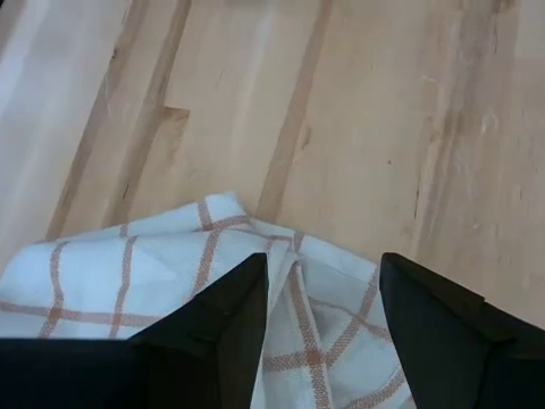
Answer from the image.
[request] Estimate how far from the lens the point at 91,327 is.
[reply] I'd say 22.1 centimetres.
[request] camera to the point at 313,383 longer than camera to the point at 15,278?
[reply] nope
[request] What is the depth value of the point at 523,101?
[reply] Approximately 23.8 centimetres.
[request] Is the point at 320,214 less than 10 centimetres away from where the picture was taken?
[reply] nope
[request] Need depth of the point at 153,181 from the camera.
[reply] Somewhere near 28.0 centimetres.
[request] Are the camera and the point at 363,322 separated by more than 30 centimetres?
[reply] nope
